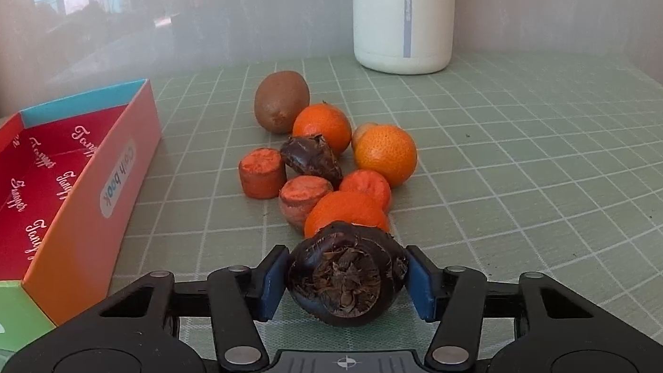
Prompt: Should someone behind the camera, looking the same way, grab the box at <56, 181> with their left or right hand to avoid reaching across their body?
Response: left

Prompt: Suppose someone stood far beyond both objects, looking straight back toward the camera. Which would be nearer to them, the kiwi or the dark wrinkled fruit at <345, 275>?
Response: the kiwi

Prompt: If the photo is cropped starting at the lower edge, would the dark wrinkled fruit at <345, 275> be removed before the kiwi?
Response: yes

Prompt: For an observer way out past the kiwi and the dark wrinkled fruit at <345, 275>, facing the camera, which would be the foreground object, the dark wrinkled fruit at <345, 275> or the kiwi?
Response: the kiwi

